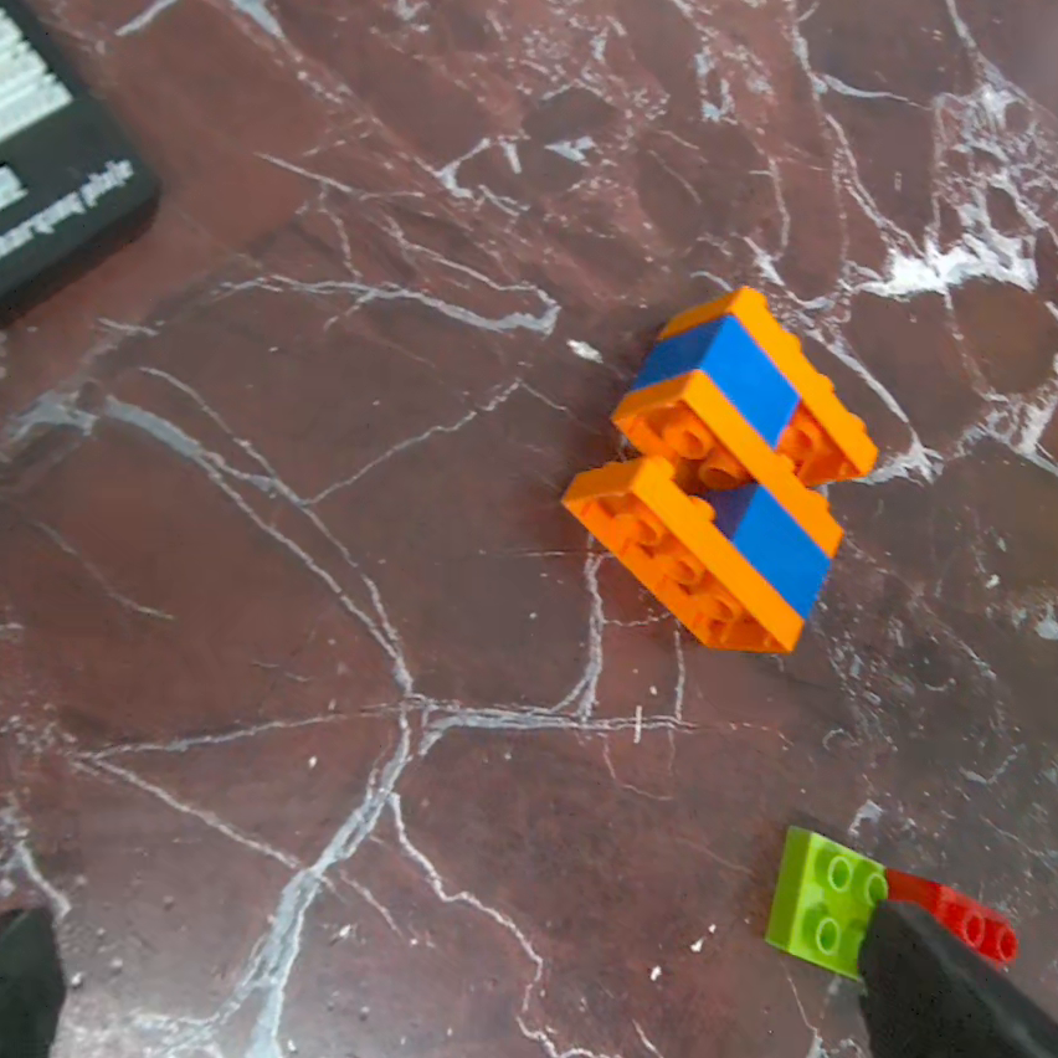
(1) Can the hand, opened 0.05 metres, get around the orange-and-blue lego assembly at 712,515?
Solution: No.
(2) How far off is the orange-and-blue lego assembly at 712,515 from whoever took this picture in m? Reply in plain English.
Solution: The orange-and-blue lego assembly at 712,515 sits 0.216 metres from the camera.
